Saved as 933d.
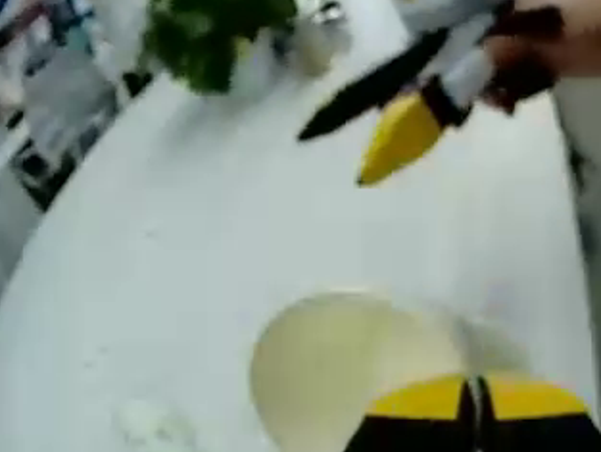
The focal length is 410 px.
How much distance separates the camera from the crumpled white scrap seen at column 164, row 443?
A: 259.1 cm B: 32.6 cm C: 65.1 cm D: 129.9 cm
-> B
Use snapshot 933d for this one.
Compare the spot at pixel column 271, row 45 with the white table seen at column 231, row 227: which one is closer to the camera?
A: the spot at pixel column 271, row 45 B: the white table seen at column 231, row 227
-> B
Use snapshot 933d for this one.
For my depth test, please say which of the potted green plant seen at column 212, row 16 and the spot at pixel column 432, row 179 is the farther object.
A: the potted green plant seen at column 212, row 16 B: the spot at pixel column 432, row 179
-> A
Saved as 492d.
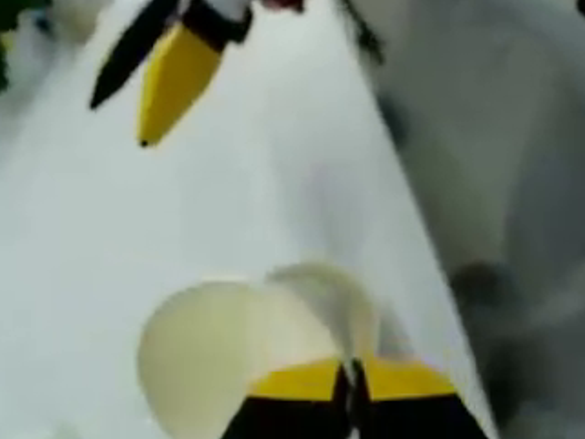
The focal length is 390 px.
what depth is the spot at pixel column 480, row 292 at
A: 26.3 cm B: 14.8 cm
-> A
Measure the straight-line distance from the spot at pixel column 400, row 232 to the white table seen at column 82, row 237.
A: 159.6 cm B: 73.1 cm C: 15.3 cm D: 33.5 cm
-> D
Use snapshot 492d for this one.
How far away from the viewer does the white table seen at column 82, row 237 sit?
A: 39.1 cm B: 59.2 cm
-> A
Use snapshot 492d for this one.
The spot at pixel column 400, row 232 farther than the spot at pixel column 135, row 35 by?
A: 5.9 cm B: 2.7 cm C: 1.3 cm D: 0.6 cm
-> A
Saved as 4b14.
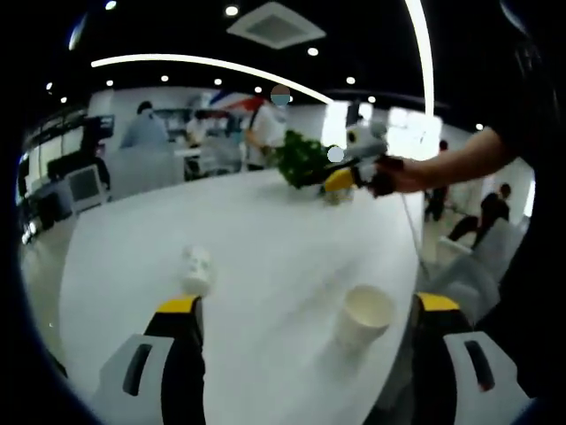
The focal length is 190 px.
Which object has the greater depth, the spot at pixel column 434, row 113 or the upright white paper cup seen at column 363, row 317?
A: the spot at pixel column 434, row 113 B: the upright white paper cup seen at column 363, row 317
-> A
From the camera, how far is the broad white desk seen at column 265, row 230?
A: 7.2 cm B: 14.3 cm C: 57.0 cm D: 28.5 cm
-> C
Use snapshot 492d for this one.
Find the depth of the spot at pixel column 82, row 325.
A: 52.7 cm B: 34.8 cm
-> B
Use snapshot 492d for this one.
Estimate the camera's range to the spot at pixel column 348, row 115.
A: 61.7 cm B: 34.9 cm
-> B
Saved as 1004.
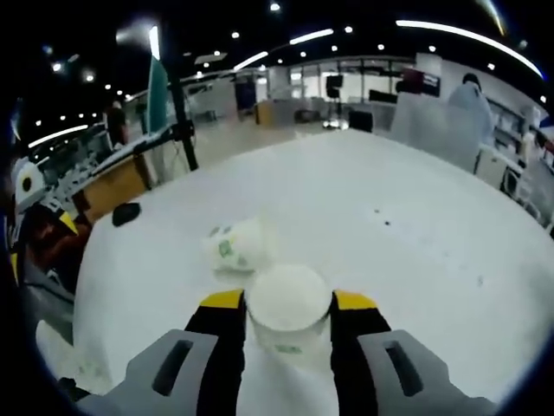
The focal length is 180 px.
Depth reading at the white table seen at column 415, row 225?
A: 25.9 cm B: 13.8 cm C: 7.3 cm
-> A
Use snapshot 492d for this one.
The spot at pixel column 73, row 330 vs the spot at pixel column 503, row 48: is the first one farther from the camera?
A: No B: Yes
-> B
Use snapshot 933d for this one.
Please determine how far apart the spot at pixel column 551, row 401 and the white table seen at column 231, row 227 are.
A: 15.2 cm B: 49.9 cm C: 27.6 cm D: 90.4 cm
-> B
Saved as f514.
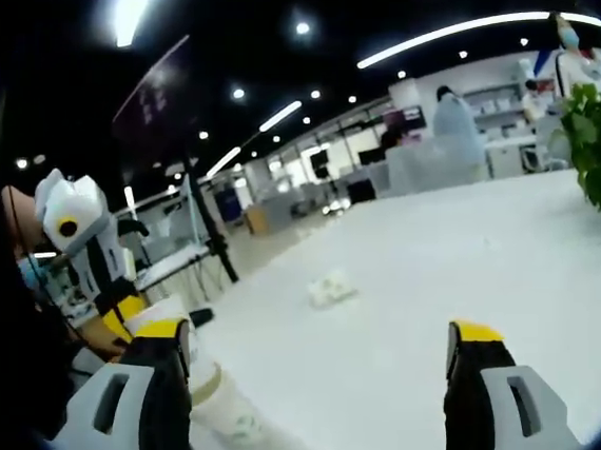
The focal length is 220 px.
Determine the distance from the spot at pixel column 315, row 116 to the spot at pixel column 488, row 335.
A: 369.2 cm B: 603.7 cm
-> B
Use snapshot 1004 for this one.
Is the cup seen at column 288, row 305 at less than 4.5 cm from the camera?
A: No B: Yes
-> A
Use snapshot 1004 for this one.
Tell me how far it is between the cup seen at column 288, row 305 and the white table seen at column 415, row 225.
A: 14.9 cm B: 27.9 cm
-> B
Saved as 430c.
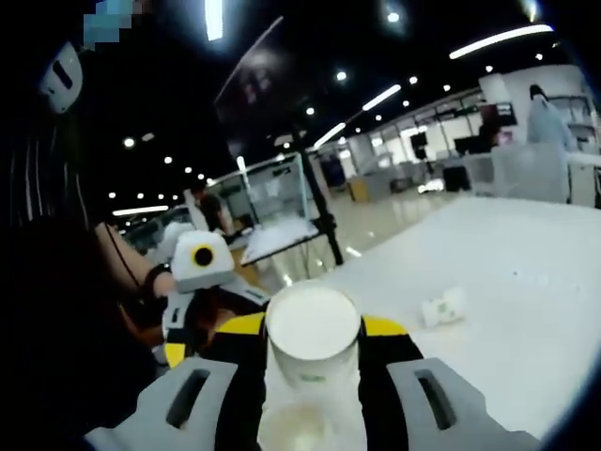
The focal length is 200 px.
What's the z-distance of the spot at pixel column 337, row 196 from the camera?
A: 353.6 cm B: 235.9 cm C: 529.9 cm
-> C
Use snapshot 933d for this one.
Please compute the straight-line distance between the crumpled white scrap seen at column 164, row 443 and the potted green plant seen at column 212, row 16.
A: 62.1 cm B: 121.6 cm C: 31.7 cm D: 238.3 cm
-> A
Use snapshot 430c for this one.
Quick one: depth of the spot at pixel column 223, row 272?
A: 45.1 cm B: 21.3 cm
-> B
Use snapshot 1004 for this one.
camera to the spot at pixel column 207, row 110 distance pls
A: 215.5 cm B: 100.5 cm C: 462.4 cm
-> C
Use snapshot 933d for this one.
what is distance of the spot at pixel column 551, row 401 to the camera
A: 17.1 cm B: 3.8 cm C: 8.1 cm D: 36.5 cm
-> C
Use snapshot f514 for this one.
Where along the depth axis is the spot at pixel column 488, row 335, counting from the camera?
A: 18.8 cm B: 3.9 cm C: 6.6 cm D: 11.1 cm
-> C
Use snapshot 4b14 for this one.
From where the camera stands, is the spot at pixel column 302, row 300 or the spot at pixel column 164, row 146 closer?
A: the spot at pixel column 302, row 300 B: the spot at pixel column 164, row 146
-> A
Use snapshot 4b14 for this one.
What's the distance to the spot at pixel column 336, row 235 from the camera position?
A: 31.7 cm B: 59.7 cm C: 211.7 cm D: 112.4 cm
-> B
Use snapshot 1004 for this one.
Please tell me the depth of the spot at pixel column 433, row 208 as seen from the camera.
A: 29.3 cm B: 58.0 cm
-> A
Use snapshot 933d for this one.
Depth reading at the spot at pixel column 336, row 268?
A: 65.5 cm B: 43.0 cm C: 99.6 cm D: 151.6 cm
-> B
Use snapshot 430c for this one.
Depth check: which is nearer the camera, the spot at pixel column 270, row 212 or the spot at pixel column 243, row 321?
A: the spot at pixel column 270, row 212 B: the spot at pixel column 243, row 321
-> B
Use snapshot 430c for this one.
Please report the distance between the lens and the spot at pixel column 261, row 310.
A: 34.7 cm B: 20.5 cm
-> B
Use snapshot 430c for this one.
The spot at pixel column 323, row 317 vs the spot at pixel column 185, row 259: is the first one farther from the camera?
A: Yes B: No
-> B
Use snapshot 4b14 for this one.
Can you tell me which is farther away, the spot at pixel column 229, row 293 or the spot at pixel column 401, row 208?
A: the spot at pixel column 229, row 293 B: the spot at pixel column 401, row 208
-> B
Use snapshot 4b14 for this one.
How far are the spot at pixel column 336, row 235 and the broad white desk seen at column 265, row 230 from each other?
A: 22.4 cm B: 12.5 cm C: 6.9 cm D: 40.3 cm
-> A
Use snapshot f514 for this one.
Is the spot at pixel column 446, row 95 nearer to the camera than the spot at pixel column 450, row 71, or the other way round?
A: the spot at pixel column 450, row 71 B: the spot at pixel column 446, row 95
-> B
